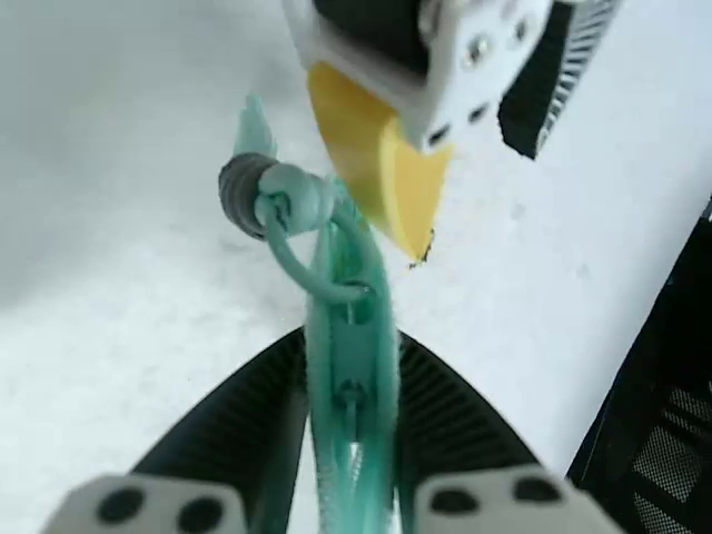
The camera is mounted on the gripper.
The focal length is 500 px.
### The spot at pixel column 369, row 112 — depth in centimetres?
10.0 centimeters

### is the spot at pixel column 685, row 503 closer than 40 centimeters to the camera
no

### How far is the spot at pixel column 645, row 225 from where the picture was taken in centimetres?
43.7 centimeters

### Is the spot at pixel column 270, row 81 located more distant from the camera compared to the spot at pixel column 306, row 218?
yes

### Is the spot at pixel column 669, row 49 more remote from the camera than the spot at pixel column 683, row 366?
no

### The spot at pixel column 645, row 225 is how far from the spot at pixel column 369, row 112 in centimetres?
41.4 centimeters

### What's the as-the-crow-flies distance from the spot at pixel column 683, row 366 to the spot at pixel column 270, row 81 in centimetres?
55.7 centimeters

